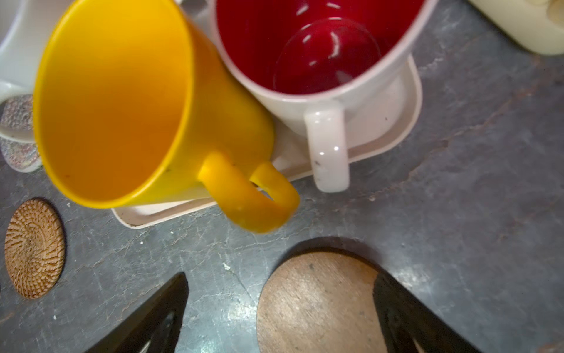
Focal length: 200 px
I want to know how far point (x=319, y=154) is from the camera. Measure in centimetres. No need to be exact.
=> 8 centimetres.
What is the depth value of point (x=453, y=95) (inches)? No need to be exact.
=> 5 inches.
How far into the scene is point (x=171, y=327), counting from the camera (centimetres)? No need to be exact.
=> 8 centimetres.
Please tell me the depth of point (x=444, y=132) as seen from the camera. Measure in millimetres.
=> Point (x=444, y=132) sits about 128 millimetres away.
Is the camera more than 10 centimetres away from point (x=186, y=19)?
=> Nope.
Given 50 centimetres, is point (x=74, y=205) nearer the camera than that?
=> Yep.
